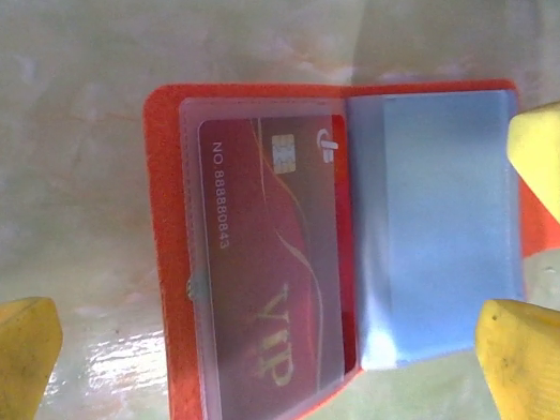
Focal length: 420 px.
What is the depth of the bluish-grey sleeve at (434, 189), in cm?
15.1
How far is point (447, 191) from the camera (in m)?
0.15
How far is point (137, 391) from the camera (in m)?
0.14
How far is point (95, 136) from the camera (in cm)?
13.3
